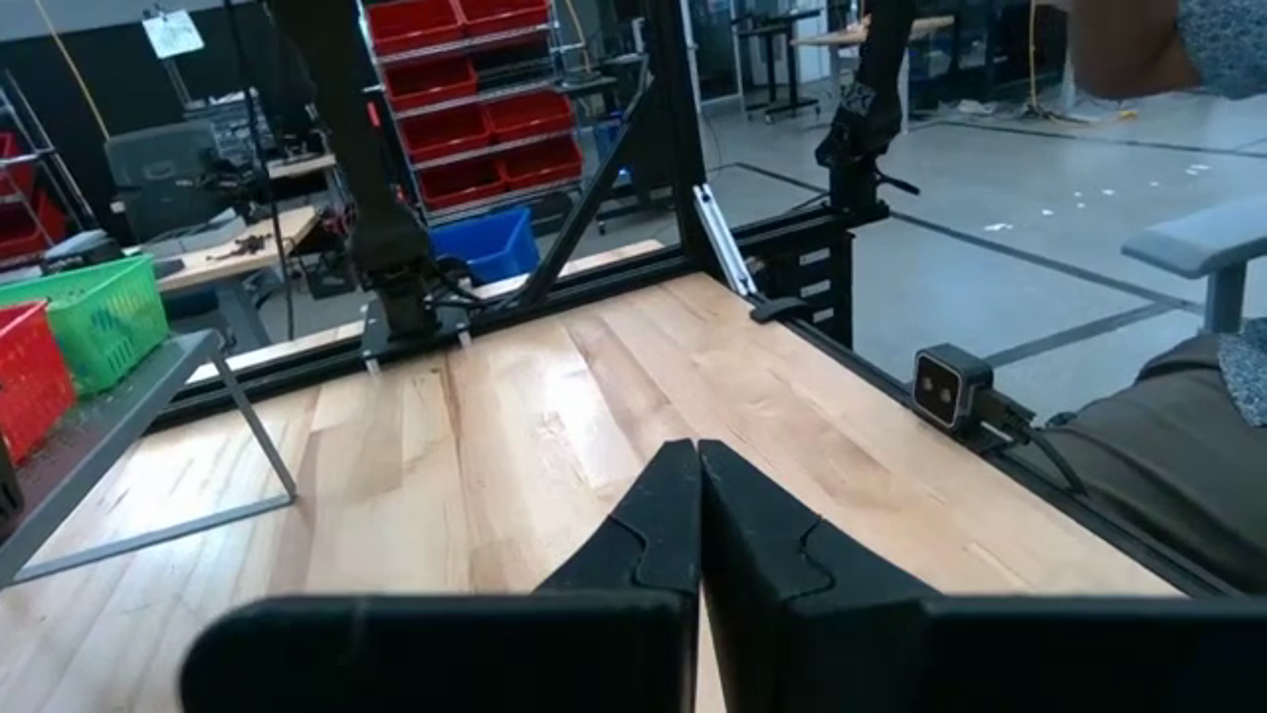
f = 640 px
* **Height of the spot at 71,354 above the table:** 187 millimetres.
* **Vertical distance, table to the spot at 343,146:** 239 millimetres.
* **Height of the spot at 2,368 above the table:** 205 millimetres.
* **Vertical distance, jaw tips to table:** 225 millimetres.
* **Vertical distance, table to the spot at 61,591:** 0 millimetres.
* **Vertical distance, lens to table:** 295 millimetres.
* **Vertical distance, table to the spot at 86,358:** 181 millimetres.
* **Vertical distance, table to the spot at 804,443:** 0 millimetres.
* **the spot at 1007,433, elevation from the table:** 19 millimetres.
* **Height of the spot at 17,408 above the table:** 185 millimetres.
